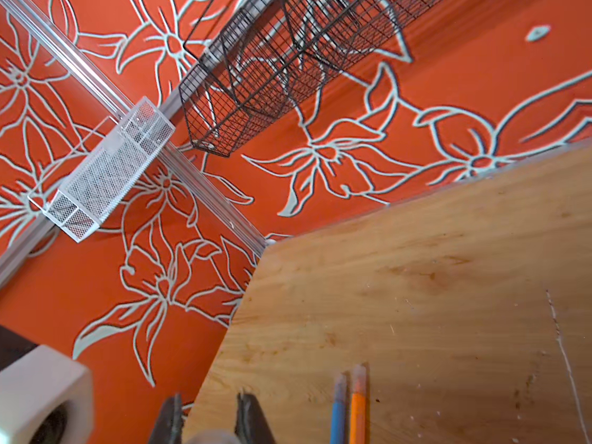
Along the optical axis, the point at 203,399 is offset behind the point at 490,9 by 18.1cm.
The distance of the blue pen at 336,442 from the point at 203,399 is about 32.0cm.
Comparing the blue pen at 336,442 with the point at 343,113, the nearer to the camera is the blue pen at 336,442.
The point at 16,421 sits 7.5cm from the camera.
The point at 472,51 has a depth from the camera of 50.7cm.
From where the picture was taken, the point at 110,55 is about 65.7cm away.
